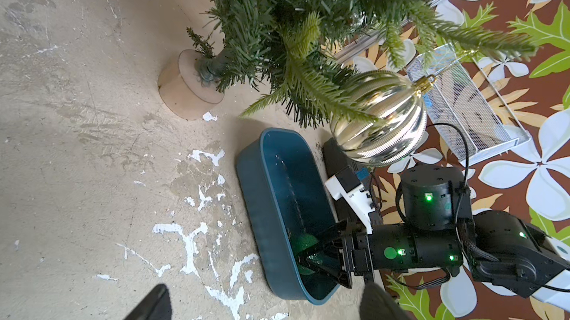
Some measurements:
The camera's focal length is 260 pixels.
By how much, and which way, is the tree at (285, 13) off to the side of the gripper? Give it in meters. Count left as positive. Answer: -0.014
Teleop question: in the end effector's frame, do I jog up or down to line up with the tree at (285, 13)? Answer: up
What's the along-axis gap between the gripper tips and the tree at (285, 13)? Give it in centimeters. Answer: 16.3
